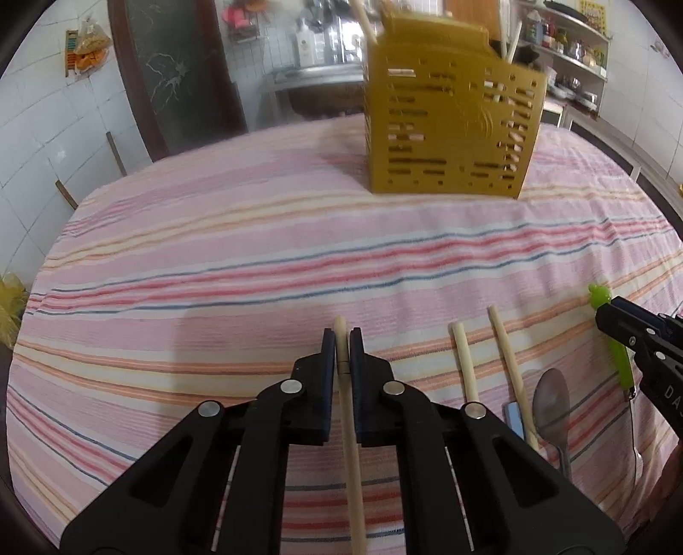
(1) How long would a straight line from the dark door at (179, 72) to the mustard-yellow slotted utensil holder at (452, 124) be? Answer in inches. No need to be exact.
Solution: approximately 61 inches
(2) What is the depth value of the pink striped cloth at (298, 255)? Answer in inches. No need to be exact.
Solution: approximately 7 inches
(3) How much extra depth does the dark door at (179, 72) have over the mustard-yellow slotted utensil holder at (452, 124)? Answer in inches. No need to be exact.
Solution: approximately 29 inches
